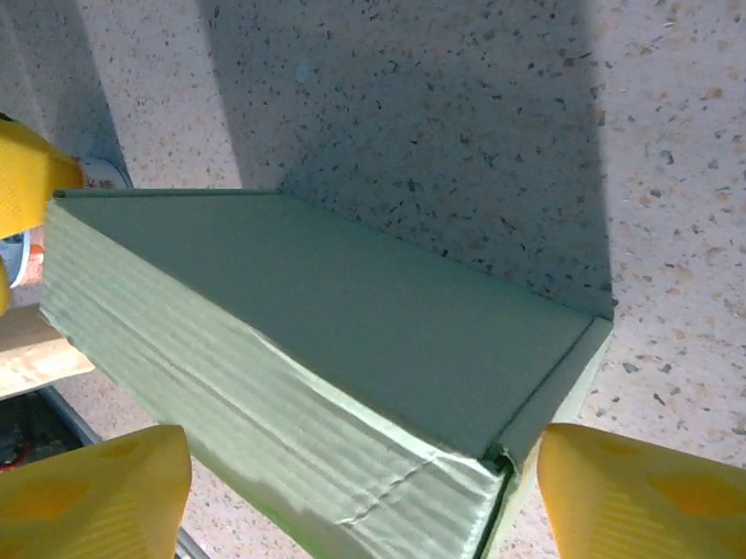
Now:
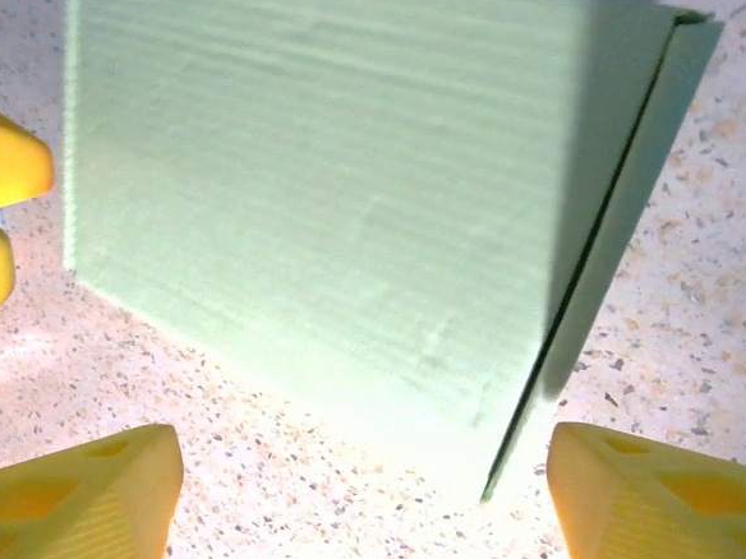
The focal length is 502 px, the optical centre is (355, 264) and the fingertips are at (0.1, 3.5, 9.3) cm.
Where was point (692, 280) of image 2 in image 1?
[734, 299]
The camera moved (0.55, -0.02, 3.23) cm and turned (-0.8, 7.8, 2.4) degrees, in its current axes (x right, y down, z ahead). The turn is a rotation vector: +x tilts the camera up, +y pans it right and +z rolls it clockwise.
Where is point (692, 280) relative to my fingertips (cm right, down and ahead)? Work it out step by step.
Match in image 1: (734, 299)
Lens distortion: small
Without the rotation = (734, 299) rotated by (0.8, -7.8, -2.4) degrees = (637, 276)
Shift in x = 637 - 692 = -55 px
Pixels from centre = 637 - 355 = 282 px
Depth = (focal length × move right - pixels from centre × move ahead) / shift = (502 × 0.55 - 282 × 3.23) / (-55) = (276.1 - 910.86) / (-55) = -634.76 / (-55) = 11.5 cm
Right of the camera = (x - centre x) × depth / focal length = (692 - 355) × 11.5 / 502 = 7.7 cm
Down from the camera = (y - centre y) × depth / focal length = (280 - 264) × 11.5 / 502 = 0.4 cm
Offset = (right, down, depth) - fingertips = (7.7, 0.4, 11.5) - (0.1, 3.5, 9.3) = (7.6, -3.1, 2.2) cm
Between the fingers? no
